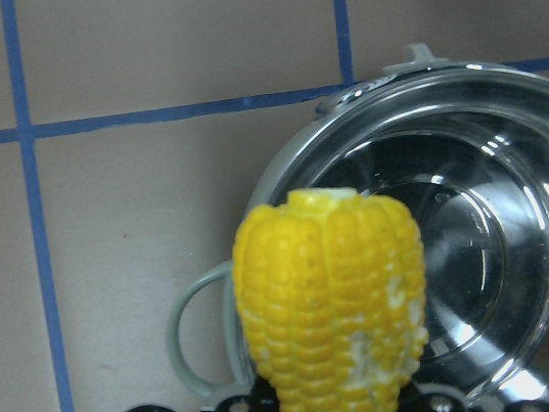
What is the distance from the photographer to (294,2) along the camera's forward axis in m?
0.354

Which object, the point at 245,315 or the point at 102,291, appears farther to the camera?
the point at 102,291

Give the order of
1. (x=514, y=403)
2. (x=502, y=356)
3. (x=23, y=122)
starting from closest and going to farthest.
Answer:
(x=514, y=403) → (x=502, y=356) → (x=23, y=122)

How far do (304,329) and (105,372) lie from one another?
307 mm

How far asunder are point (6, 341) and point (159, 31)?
0.863 feet

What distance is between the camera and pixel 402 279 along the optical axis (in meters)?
0.119

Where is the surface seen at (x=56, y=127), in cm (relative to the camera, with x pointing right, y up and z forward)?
(-16.2, 5.9, 35.8)

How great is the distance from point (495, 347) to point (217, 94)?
274 millimetres

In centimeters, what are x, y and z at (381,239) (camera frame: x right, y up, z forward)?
(2.6, -0.8, 11.6)

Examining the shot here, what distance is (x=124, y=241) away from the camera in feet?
1.197

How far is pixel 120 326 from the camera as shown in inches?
14.56

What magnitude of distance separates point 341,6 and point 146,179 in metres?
0.198

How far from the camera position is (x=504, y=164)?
306 millimetres

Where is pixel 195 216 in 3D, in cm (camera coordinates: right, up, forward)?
(-6.0, -0.8, 36.5)

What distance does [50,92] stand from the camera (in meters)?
0.355

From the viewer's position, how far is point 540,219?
31.7 cm

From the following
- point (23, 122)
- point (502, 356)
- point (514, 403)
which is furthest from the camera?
point (23, 122)

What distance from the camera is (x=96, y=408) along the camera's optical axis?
37.4 centimetres

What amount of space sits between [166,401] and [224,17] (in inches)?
11.72

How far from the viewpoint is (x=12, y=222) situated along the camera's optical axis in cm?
36.2

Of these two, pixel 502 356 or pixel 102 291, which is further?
pixel 102 291

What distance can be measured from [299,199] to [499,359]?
0.279 metres
